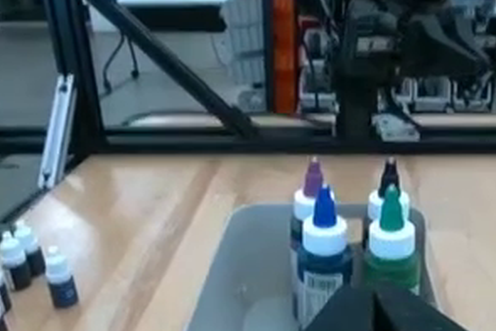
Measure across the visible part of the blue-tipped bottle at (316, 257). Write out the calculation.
Real size ≈ 3.3 cm
Edge pixels: (297, 257), (351, 257)
Size in pixels = 351 − 297 = 54 px
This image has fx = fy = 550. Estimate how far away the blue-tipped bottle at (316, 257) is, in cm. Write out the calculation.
Depth = focal length × real size / size in pixels = 550 × 3.3 / 54 = 33.6 cm
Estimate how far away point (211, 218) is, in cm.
56.2
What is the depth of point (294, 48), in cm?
249.1
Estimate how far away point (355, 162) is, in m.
0.693
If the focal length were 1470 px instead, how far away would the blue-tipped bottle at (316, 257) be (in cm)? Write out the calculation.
Depth = focal length × real size / size in pixels = 1470 × 3.3 / 54 = 89.8 cm
